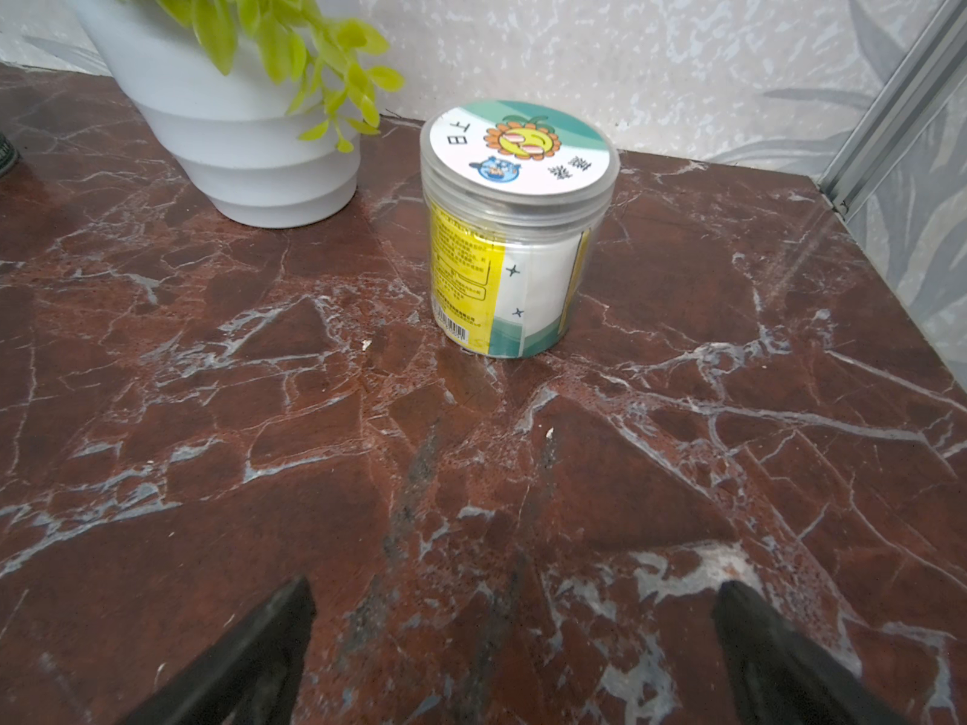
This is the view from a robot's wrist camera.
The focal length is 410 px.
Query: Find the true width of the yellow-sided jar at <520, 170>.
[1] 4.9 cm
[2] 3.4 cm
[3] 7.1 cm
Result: 3
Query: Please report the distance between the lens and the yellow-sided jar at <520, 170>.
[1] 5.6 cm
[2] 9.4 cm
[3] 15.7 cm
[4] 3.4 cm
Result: 3
